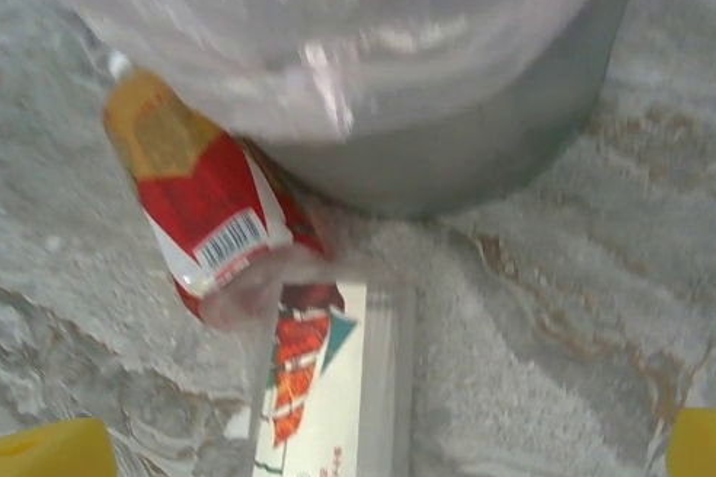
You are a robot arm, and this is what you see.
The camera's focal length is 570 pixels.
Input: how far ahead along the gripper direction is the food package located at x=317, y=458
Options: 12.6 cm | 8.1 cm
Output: 8.1 cm
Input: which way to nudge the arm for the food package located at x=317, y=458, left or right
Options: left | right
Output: left
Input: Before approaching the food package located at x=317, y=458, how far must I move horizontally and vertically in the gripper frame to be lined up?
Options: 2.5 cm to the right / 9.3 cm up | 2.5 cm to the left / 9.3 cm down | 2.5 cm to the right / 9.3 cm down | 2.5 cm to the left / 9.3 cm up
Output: 2.5 cm to the left / 9.3 cm down
